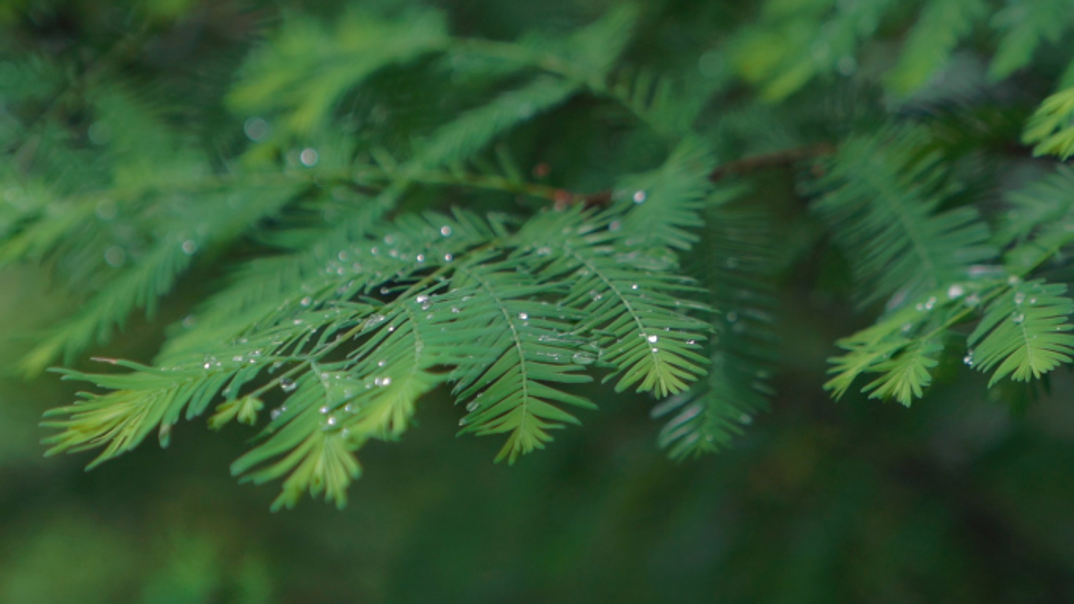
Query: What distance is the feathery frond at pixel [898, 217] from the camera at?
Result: 287mm.
